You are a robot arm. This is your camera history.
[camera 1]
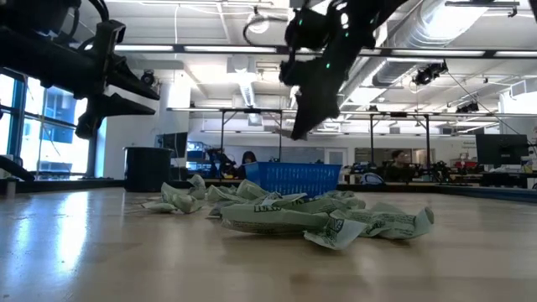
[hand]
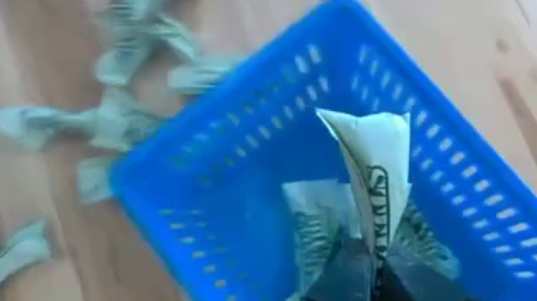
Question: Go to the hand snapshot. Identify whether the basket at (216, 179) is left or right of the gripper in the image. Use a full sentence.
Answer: With the gripper as reference, the basket at (216, 179) sits to the left.

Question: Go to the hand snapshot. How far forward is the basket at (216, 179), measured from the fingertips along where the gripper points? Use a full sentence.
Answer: In the gripper's forward direction, the gap from the tips to the basket at (216, 179) measures 95 mm.

